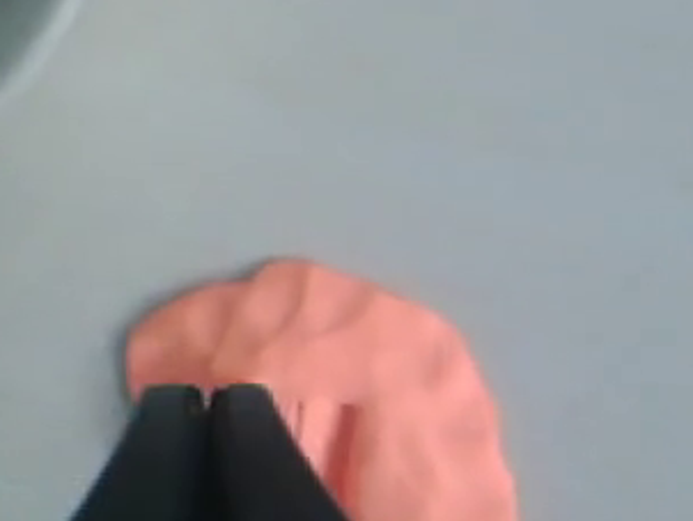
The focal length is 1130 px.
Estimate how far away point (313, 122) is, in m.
0.218
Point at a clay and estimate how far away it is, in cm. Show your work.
Position in the image: (386, 405)
Edge pixels: (197, 289), (515, 520)
Size in the image = sqrt((515 - 197)**2 + (520 - 289)**2) = 393 px
Real size ~ 7.1 cm
Depth = focal length * real size / size in the image = 1130 * 7.1 / 393 = 20.4 cm
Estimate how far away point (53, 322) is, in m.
0.223
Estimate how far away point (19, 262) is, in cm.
22.5
